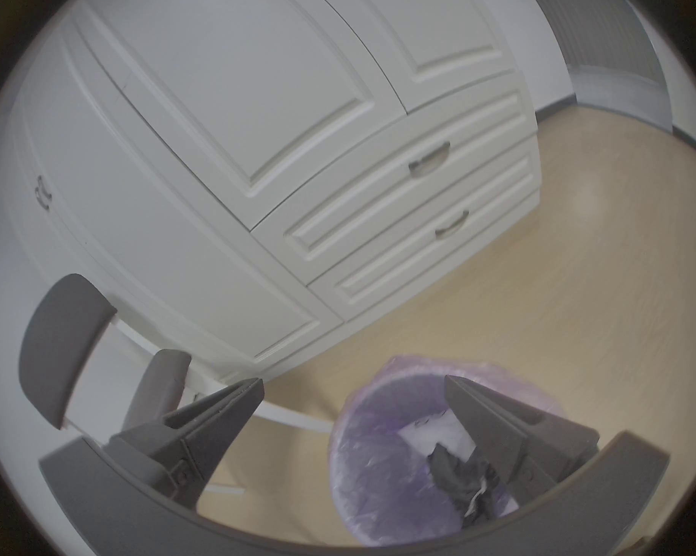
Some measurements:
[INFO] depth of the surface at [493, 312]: 0.42 metres
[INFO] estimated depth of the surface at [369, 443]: 0.22 metres
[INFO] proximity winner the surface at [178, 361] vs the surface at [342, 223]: the surface at [178, 361]
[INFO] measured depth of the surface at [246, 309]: 0.49 metres
